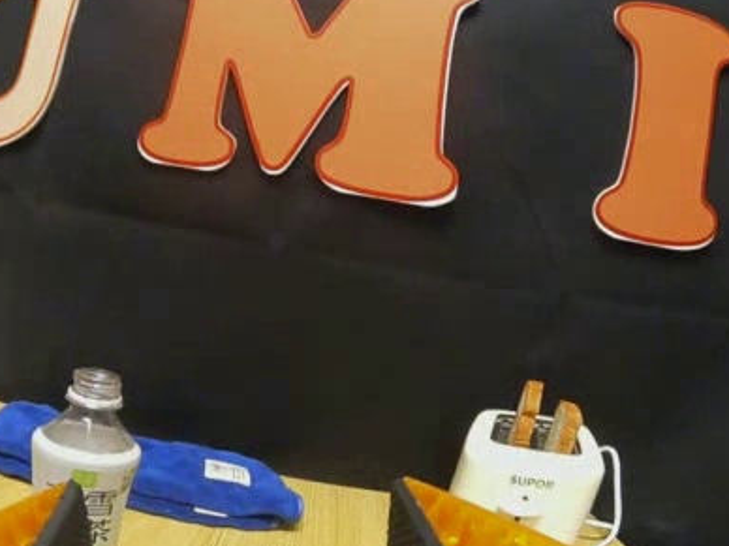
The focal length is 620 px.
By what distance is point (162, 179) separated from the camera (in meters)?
0.675

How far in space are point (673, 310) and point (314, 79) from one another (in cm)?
50.4

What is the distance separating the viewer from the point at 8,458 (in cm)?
55.6

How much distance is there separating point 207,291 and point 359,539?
36.0 centimetres

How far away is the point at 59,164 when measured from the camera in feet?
2.252

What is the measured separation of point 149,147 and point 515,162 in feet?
1.404

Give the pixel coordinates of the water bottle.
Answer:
(104, 503)

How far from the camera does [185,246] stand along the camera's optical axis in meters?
0.675

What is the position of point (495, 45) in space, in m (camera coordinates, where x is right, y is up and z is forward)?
(0.161, 0.288, 0.636)

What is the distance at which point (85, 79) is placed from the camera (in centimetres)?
68.3

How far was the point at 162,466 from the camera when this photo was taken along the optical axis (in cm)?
60.2

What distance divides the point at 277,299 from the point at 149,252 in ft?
0.553

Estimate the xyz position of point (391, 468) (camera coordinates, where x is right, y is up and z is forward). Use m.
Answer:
(0.040, -0.257, 0.668)

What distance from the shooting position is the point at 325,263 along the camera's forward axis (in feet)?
2.165

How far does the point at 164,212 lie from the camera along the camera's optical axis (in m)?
0.676
